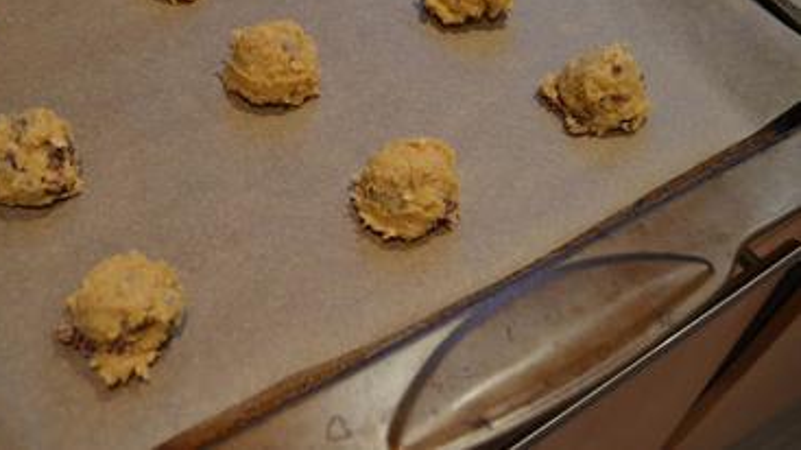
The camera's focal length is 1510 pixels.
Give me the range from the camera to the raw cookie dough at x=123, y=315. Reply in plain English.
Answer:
Around 55.1 centimeters.
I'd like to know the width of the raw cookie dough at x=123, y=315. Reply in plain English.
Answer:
I'd put it at 4.6 centimeters.
